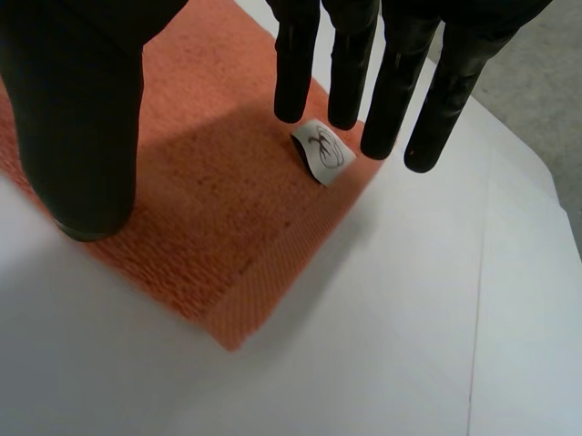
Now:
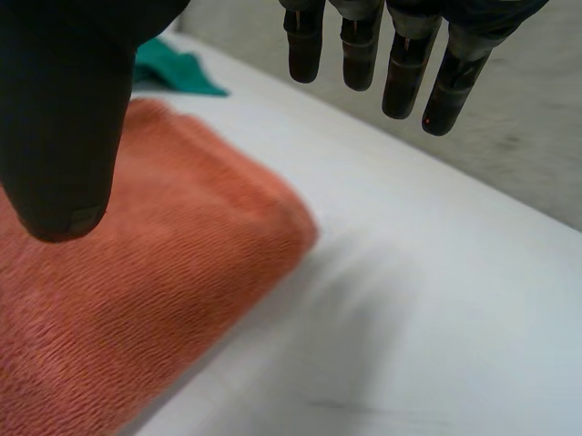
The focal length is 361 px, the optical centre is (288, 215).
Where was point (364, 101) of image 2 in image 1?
out of view
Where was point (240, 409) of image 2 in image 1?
out of view
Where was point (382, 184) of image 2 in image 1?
out of view
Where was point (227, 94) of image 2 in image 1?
out of view
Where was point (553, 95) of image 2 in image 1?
out of view
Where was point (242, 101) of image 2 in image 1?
out of view
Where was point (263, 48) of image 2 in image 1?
out of view
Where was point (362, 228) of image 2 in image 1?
out of view
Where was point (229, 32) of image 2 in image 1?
out of view
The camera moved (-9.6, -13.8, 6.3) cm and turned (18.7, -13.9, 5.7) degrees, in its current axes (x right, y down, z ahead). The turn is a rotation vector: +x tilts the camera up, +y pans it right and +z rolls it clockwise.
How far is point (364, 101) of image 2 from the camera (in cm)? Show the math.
In image 1: out of view, so can't triangulate
Estimated depth ≈ 65.9 cm
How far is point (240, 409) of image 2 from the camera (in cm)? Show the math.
In image 1: out of view, so can't triangulate
Estimated depth ≈ 16.9 cm
